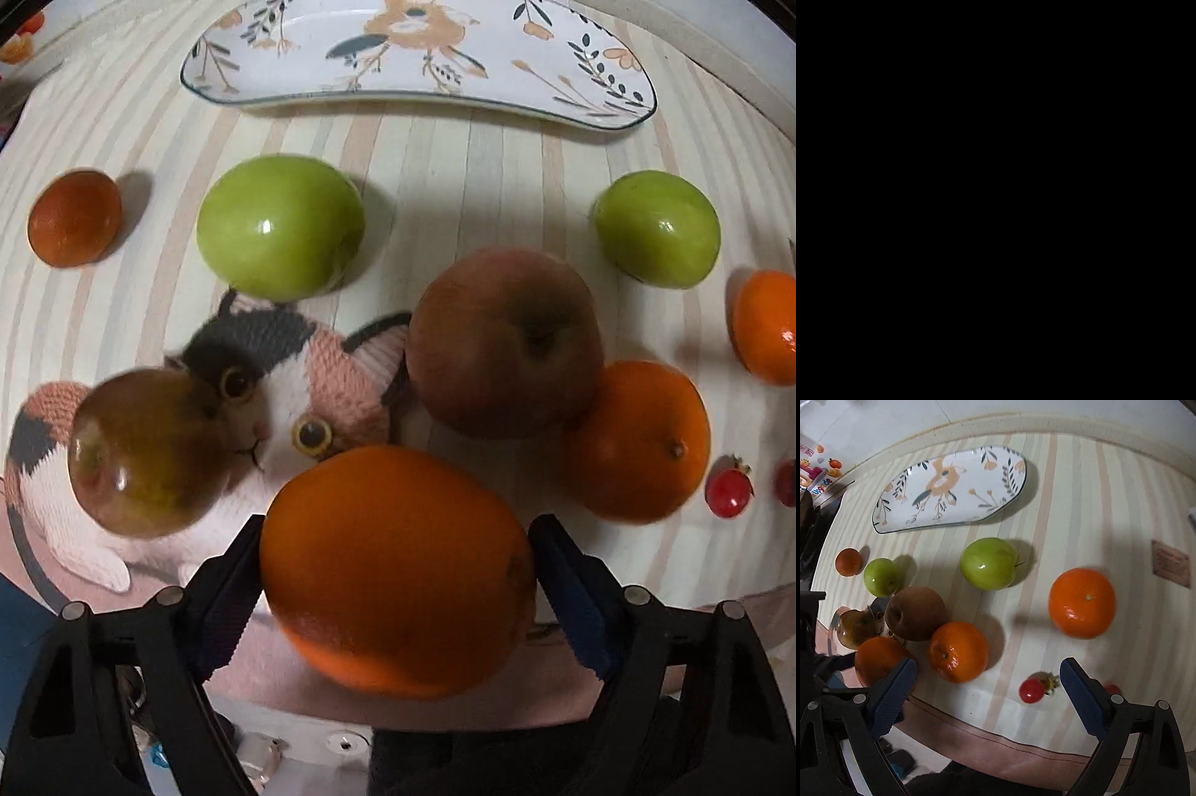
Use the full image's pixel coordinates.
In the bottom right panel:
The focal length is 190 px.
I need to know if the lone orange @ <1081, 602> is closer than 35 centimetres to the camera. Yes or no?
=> yes
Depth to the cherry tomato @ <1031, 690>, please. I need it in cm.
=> 16.1 centimetres
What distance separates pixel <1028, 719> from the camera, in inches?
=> 6.8 inches
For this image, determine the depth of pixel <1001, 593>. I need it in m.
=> 0.207 metres
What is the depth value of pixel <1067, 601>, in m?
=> 0.149 metres
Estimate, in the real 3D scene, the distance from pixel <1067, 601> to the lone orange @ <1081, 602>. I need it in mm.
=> 12 millimetres
